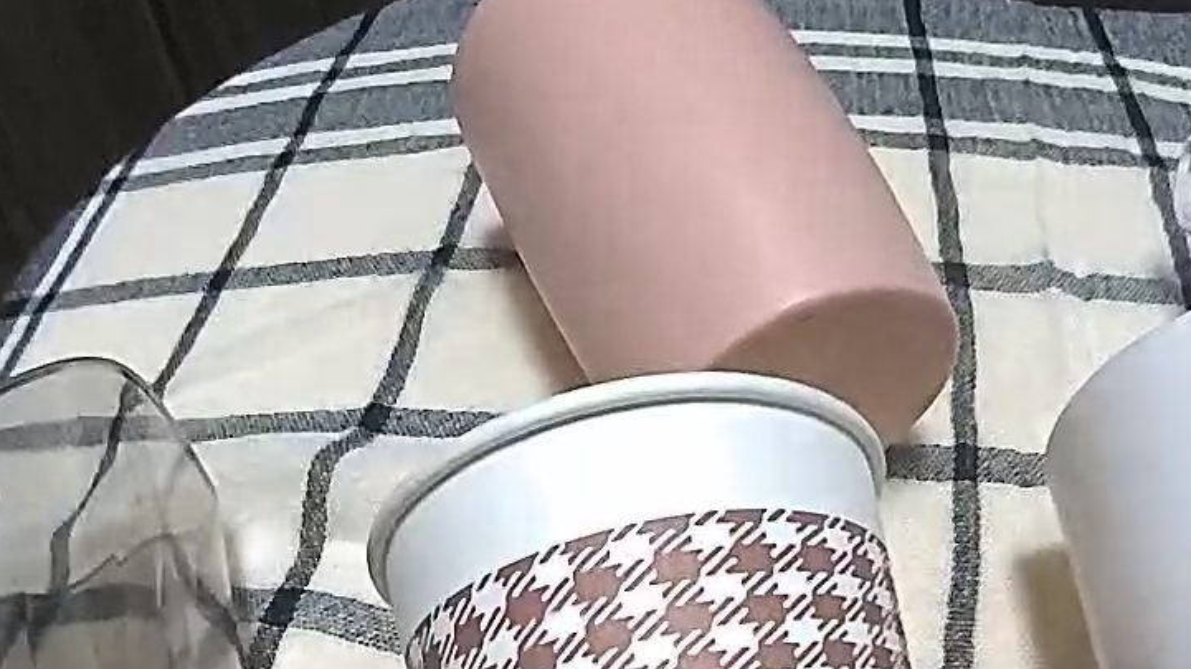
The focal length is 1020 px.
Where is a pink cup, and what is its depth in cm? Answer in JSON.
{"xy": [696, 212], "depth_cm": 15.8}
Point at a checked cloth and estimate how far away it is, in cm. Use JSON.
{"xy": [237, 241], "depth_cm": 25.1}
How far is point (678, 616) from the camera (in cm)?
10.5
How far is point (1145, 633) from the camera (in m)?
0.127
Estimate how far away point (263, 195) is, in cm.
26.3
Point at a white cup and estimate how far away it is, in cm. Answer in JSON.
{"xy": [641, 585], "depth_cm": 10.6}
